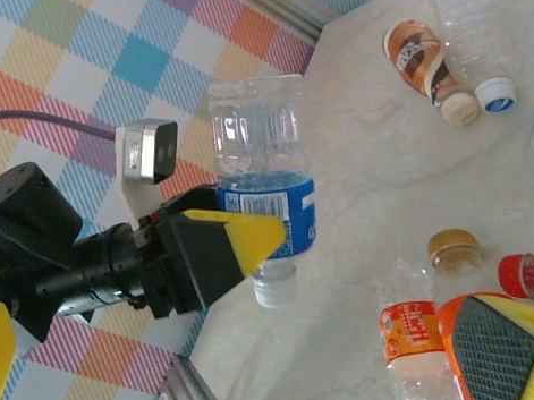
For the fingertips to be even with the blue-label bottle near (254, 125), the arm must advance 7.7 in.
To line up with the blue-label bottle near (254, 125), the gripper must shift right.
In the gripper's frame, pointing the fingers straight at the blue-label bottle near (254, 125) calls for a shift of 0.6 in right and 1.4 in down.
